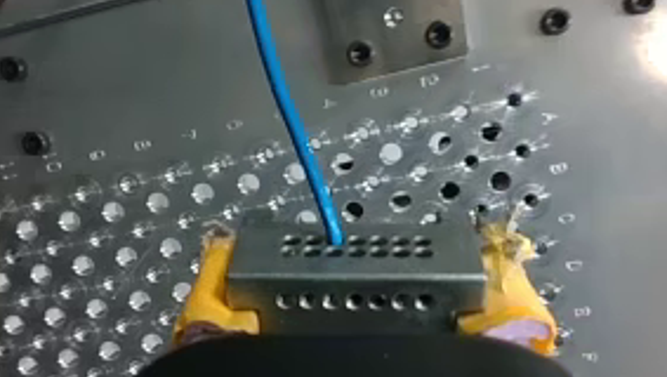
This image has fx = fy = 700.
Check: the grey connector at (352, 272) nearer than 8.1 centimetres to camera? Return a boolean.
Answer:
False
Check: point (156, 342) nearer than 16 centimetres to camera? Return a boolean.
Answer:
False
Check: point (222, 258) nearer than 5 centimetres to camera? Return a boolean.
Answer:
False
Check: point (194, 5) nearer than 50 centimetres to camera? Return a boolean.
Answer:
True
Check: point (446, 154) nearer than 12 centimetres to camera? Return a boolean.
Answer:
False
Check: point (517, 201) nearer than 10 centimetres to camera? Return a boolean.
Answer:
False
